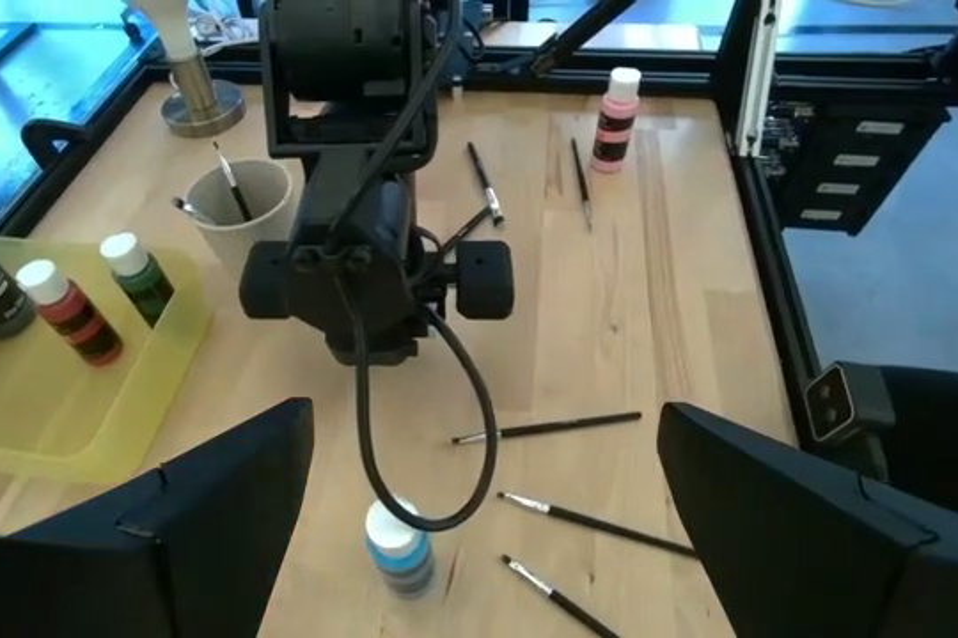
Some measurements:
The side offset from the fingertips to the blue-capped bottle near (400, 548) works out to 2.6 cm to the left.
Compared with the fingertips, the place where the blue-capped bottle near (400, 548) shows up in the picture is lower.
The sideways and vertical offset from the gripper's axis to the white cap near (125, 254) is 23.7 cm to the left and 4.0 cm down.
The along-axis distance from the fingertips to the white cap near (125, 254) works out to 31.7 cm.
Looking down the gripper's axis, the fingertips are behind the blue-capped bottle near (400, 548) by 13.2 cm.
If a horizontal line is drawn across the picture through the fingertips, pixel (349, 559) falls below it.
